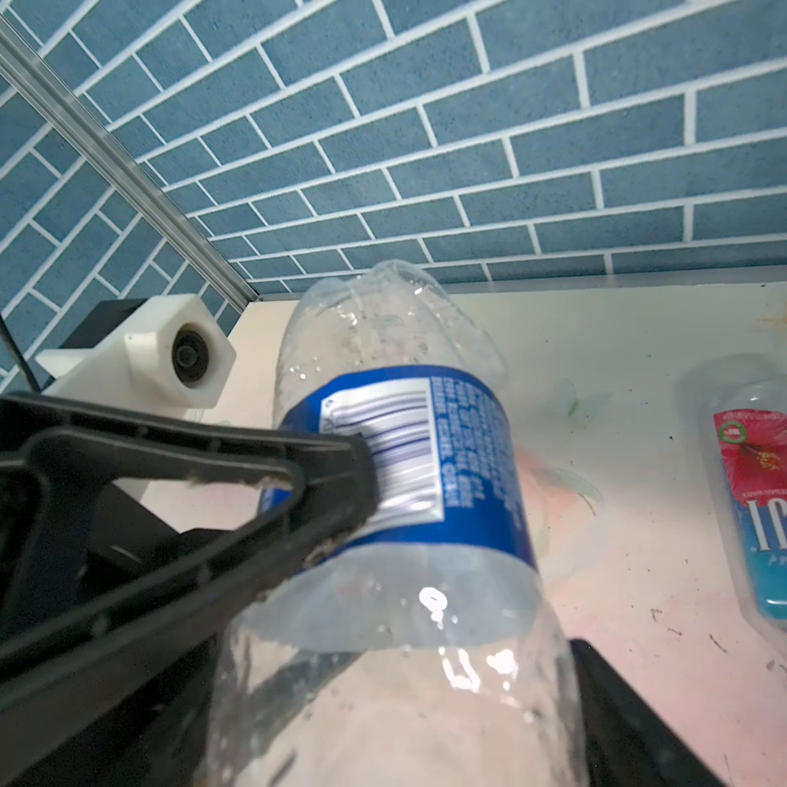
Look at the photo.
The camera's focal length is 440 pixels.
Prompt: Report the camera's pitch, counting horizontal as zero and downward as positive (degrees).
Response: 44 degrees

